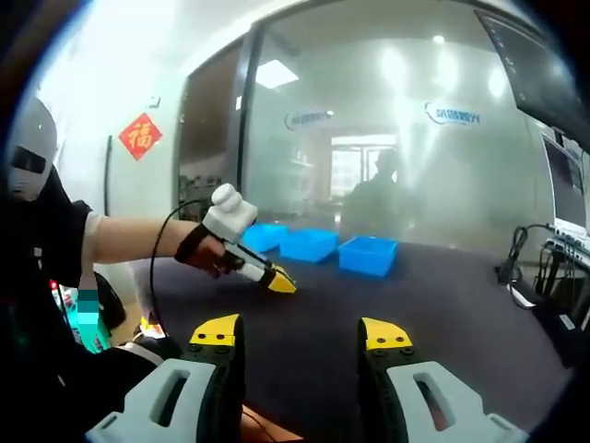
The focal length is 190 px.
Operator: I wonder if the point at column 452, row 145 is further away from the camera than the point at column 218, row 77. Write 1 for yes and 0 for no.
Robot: 0
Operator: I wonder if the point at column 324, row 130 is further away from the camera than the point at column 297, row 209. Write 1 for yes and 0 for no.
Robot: 0
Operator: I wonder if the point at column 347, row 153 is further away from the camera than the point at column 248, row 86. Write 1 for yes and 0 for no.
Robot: 0
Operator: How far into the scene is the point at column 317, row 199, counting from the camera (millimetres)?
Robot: roughly 843 mm
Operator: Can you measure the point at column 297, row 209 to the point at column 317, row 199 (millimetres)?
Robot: roughly 115 mm
